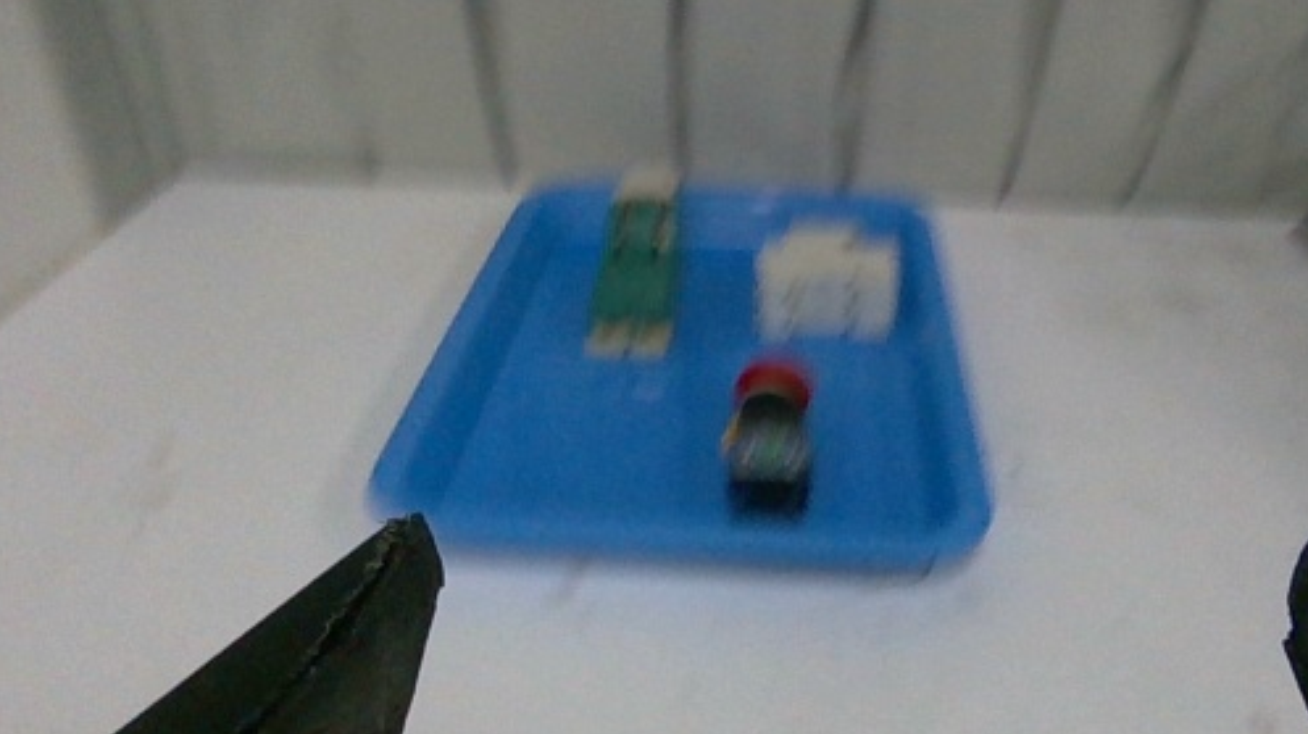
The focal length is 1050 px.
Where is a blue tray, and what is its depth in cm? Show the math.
Pixel: (530, 443)
Opposite edges: (433, 360), (964, 388)
Apparent size = sqrt((964 - 433)^2 + (388 - 360)^2) = 532 px
True size: about 25.9 cm
Distance from the camera = focal length * true size / apparent size = 1050 * 25.9 / 532 = 51.1 cm
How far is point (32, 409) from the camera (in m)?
0.531
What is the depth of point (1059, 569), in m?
0.449
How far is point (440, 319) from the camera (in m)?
0.610
